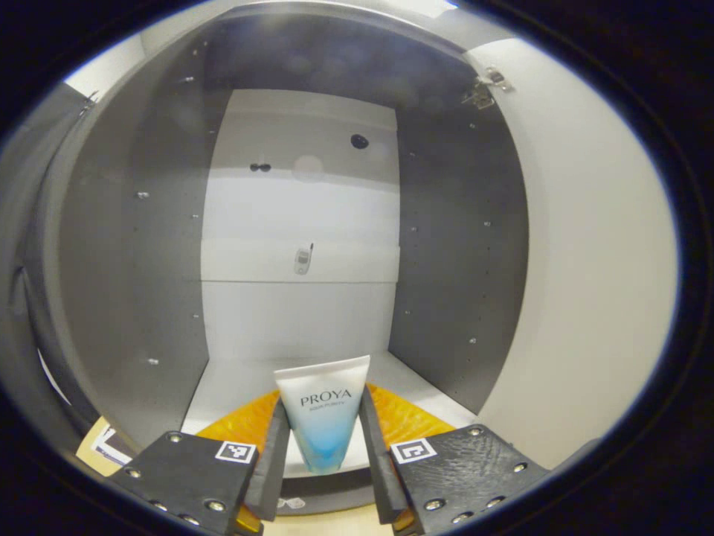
pixel column 317, row 332 depth:
403 mm
farther of pixel column 397, row 313 and pixel column 304, row 311:
pixel column 397, row 313
range to pixel column 425, row 216:
380 mm
